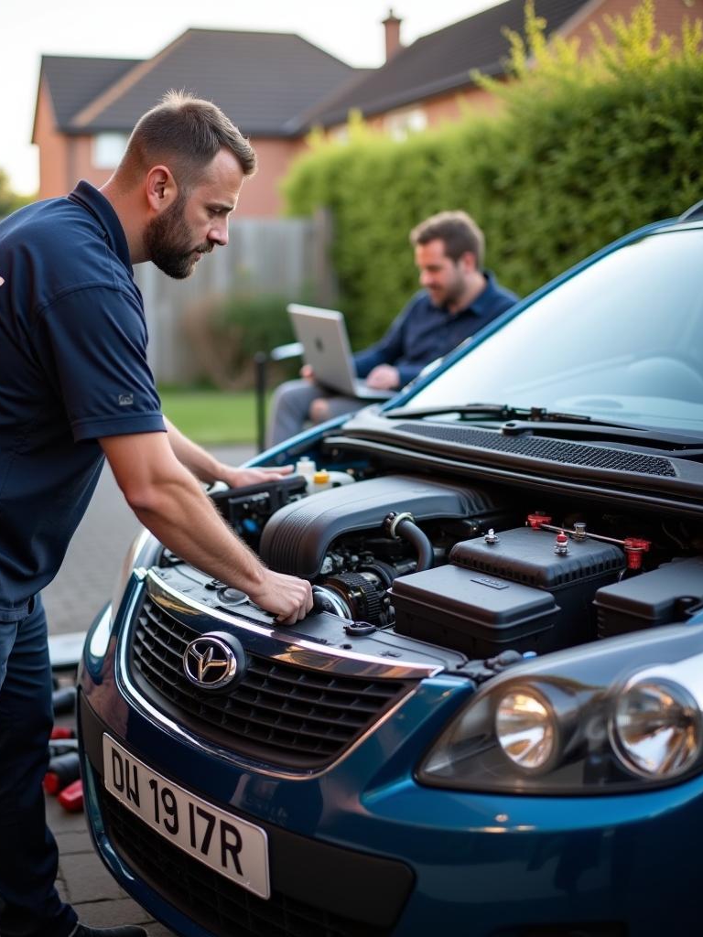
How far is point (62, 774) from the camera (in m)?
3.631
